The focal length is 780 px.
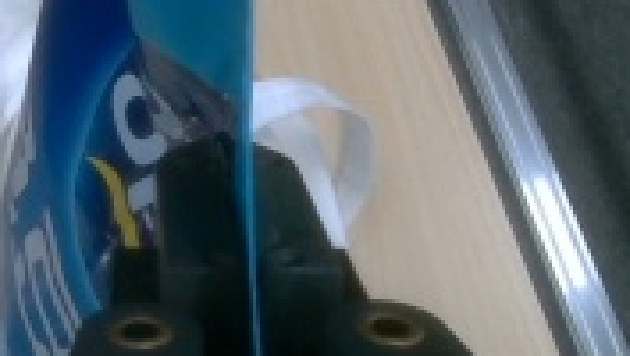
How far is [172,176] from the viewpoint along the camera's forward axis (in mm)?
97

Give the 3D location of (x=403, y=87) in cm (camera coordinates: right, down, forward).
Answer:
(5.5, -6.0, 52.6)

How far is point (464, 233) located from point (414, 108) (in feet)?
0.277

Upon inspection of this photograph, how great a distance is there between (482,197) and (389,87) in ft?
0.298

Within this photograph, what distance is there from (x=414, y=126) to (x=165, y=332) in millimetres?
459

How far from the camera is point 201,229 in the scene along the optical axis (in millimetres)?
86

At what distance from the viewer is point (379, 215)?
1.616ft

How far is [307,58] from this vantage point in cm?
50.4

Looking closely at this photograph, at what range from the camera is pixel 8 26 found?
14.96 inches

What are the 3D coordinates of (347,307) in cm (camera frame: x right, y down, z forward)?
(0.3, 1.2, 7.8)

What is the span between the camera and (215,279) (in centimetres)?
7.9

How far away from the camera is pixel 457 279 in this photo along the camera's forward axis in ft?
1.645

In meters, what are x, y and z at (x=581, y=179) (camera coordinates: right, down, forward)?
(0.405, 0.001, 1.332)

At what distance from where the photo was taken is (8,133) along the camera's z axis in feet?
1.228

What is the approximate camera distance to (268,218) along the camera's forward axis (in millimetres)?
88
